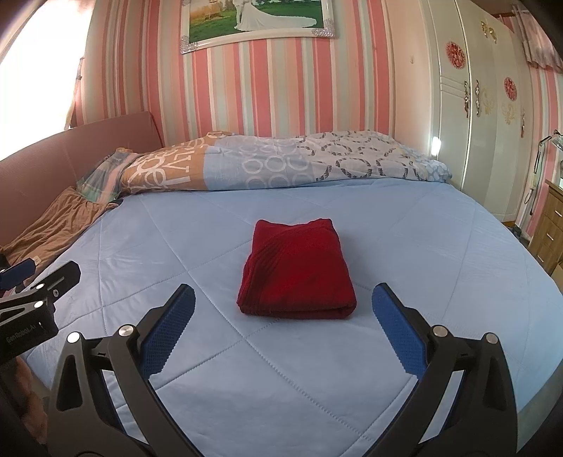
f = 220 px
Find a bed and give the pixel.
(404, 246)
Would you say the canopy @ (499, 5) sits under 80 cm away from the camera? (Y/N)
This photo doesn't show any canopy.
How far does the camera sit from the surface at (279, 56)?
It's roughly 137.3 cm from the lens.
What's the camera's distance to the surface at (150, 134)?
About 159.0 cm from the camera.
